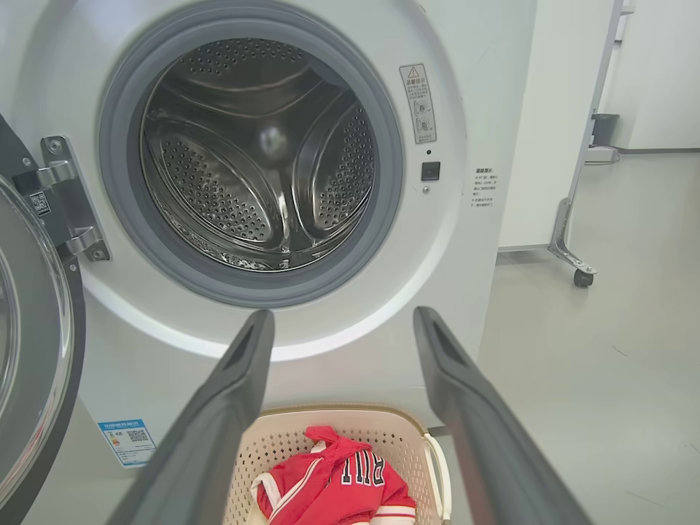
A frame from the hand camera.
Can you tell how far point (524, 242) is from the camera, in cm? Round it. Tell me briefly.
Point (524, 242) sits 125 centimeters from the camera.
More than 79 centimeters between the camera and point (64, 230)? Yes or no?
No
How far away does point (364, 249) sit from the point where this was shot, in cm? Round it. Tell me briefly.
The range from the camera to point (364, 249) is 46 centimeters.
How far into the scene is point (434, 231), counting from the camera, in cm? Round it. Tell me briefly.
Relative to the camera, point (434, 231) sits at a depth of 45 centimeters.
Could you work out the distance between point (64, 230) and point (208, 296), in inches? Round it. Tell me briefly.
The distance from point (64, 230) to point (208, 296) is 7 inches.
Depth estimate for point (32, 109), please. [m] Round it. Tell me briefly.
Point (32, 109) lies at roughly 0.33 meters from the camera.
